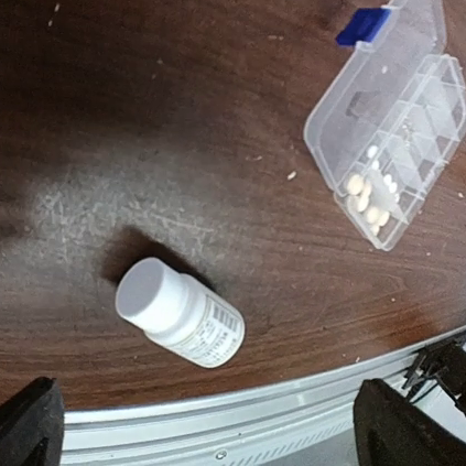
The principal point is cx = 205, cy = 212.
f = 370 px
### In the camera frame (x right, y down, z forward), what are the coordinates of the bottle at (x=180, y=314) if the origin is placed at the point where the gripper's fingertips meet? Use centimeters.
(-1.2, -1.2, 5.3)

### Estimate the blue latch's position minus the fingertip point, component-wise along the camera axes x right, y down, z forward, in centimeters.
(7.2, -14.0, 5.2)

